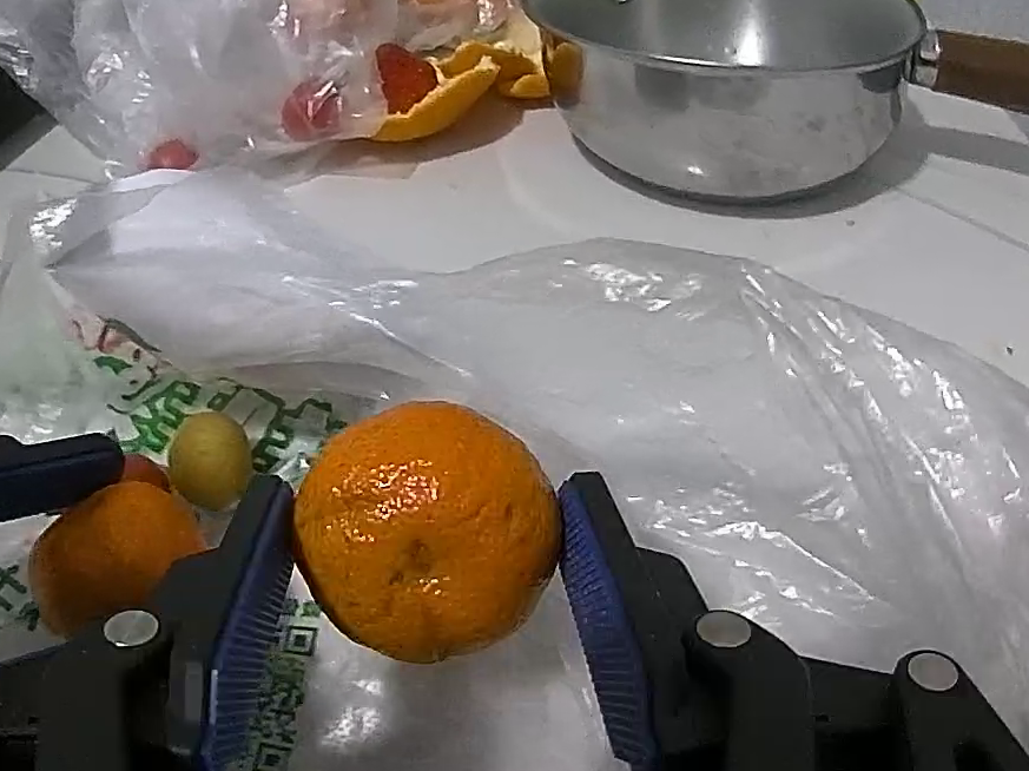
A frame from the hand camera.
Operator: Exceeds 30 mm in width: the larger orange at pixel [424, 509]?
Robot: Yes
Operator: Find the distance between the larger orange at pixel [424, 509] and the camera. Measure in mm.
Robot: 103 mm
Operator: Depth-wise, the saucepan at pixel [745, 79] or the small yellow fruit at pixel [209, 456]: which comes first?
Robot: The small yellow fruit
